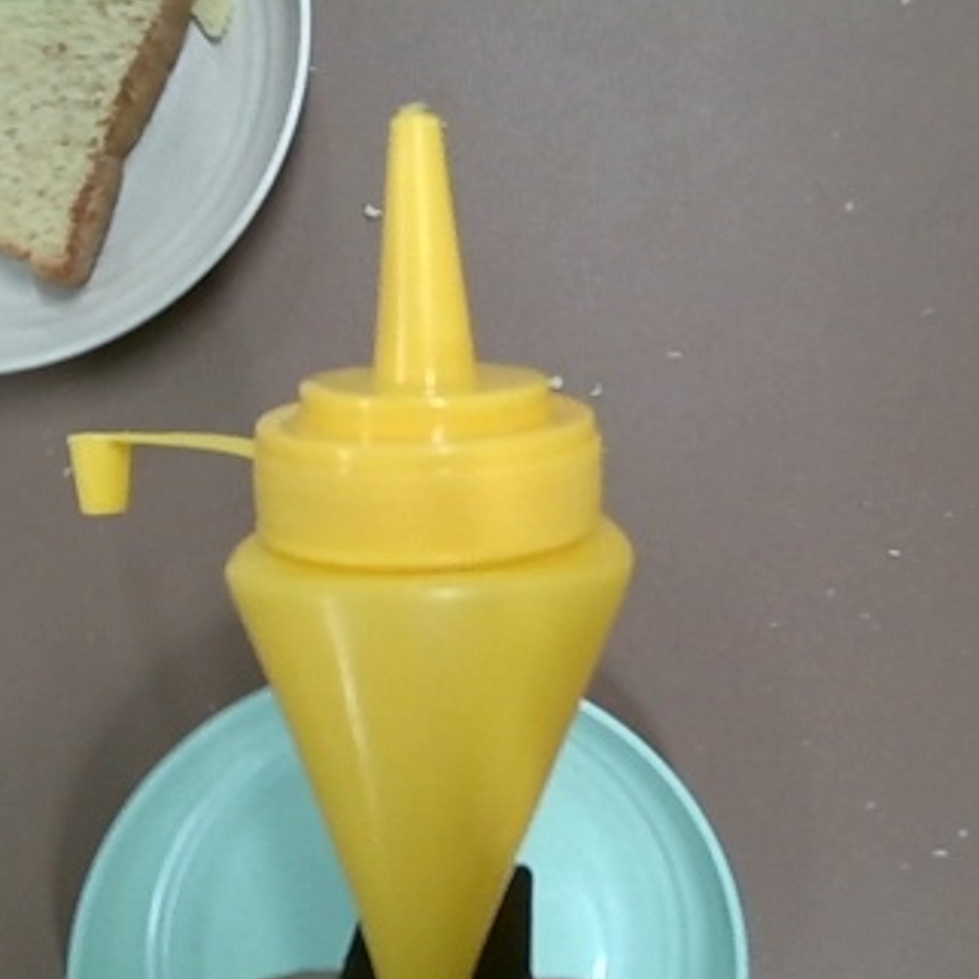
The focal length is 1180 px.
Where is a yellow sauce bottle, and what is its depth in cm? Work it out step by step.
Location: (430, 570)
Edges: (244, 626), (574, 712)
Size in the image = √((574 - 244)² + (712 - 626)²) = 341 px
Real size ≈ 3.4 cm
Distance from the camera = focal length × real size / size in the image = 1180 × 3.4 / 341 = 11.8 cm
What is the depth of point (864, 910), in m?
0.381
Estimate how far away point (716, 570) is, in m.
0.374
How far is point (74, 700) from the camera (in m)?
0.359
